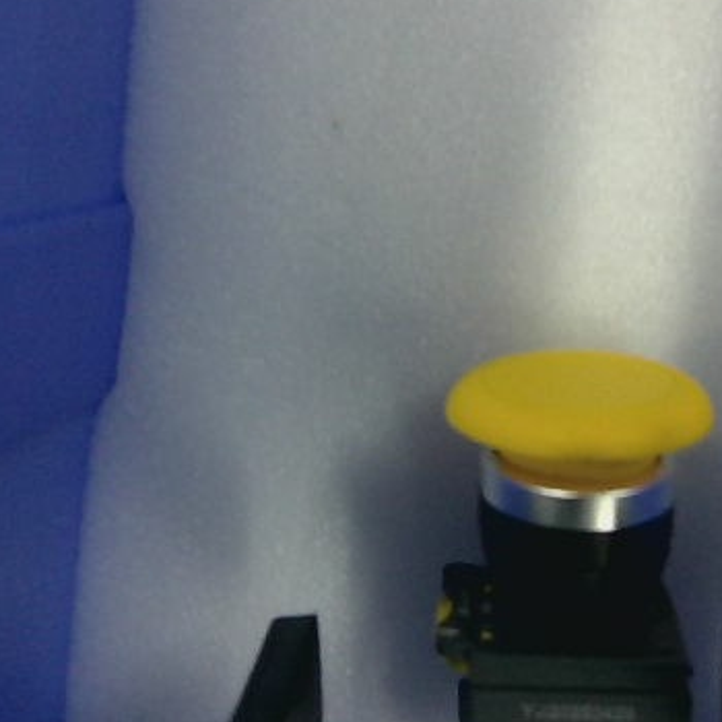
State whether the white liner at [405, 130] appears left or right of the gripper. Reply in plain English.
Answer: In this image, the white liner at [405, 130] sits on the gripper's left.
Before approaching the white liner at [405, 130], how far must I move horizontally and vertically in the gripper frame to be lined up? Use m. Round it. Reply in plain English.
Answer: To center the white liner at [405, 130] on the tool axis, the gripper moves 0.02 m to the left and 0.09 m up.
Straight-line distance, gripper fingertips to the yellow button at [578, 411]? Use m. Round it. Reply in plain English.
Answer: The yellow button at [578, 411] lies roughly 0.04 m from the fingertips.
